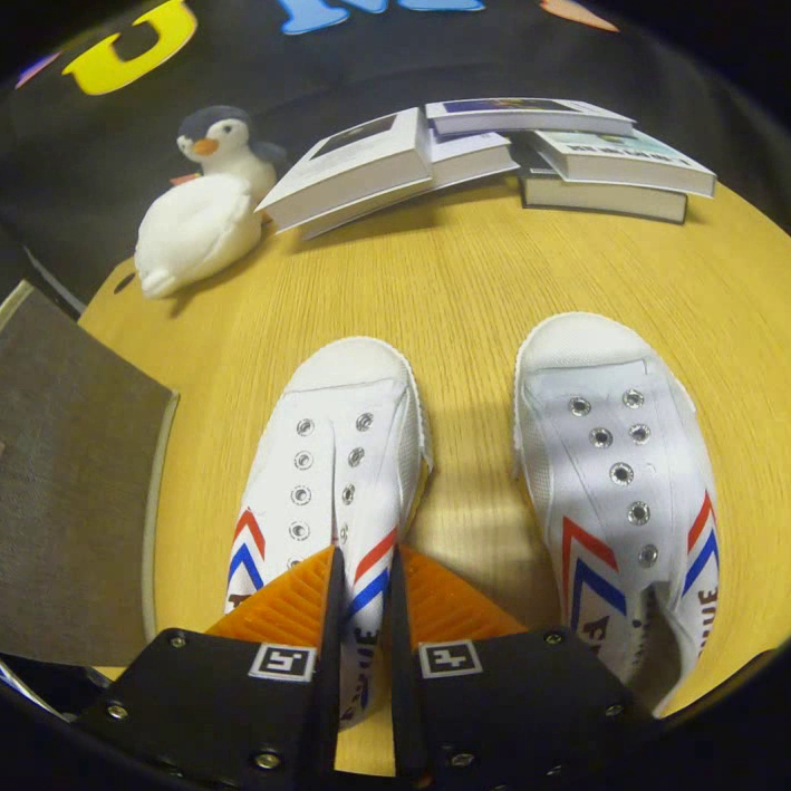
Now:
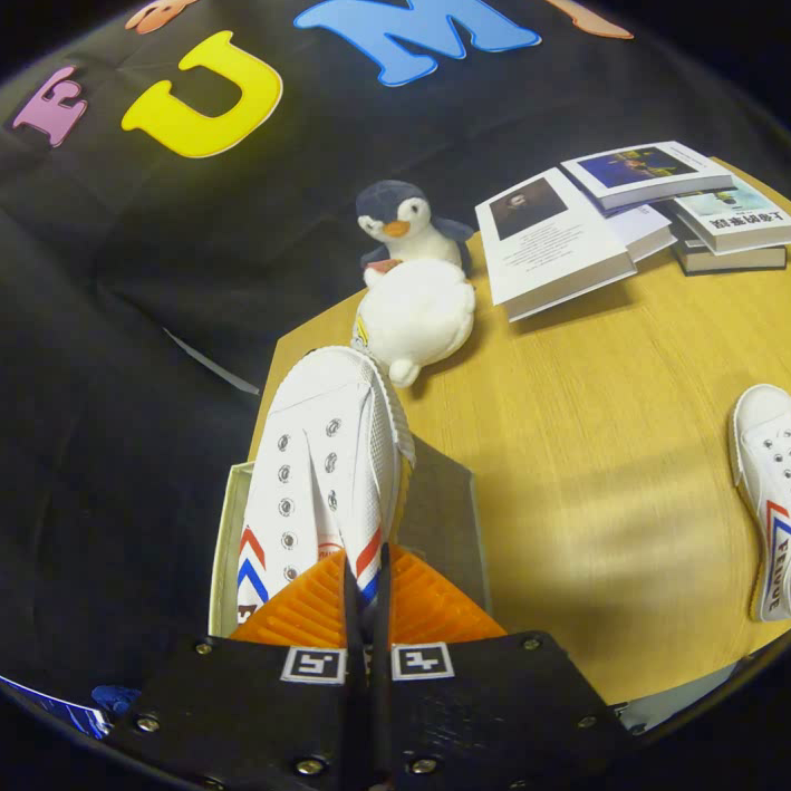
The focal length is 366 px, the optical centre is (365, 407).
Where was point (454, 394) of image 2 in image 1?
[203, 312]
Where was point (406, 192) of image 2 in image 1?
[227, 114]
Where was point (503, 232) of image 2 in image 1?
[318, 154]
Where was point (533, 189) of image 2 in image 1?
[381, 121]
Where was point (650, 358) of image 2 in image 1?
[426, 278]
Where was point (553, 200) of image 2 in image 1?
[386, 125]
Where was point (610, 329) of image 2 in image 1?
[393, 250]
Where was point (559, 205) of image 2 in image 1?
[386, 127]
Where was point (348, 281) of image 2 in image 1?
hidden
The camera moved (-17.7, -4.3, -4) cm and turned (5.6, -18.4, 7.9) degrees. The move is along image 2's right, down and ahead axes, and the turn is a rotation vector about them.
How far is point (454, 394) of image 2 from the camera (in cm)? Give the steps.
Match in image 1: (203, 312)
Lens distortion: too large to triangulate
Depth by eye ~ 44.7 cm
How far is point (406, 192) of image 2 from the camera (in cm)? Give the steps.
Match in image 1: (227, 114)
Lens distortion: too large to triangulate
Depth by eye ~ 41.7 cm
